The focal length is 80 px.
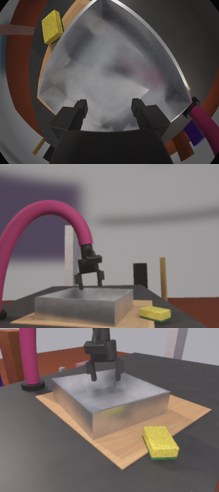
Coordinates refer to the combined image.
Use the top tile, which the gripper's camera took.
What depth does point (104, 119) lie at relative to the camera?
0.770 ft

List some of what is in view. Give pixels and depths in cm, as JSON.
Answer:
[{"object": "sponge", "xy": [52, 27], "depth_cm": 13.1}, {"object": "bin", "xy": [112, 69], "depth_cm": 18.1}]

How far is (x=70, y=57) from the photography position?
0.595 ft

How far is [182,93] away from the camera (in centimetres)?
14.0

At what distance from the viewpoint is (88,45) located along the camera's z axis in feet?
0.550

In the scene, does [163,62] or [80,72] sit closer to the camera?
[163,62]

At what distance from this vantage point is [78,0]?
12.7cm

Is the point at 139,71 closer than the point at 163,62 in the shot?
No

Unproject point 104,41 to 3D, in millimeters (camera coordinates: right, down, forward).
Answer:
(-10, -90, 162)

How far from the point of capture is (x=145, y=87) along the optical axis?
187 millimetres

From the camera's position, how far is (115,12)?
10.8cm

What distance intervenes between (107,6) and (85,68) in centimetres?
14.8

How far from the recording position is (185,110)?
0.194 meters

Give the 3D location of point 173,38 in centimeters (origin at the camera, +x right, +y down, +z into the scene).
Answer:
(16.6, -11.2, 14.1)

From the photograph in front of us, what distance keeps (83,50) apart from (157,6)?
232 mm

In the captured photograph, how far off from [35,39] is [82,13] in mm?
250

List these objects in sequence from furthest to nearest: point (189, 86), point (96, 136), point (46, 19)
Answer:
point (189, 86), point (46, 19), point (96, 136)

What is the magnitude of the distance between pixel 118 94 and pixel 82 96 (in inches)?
3.94
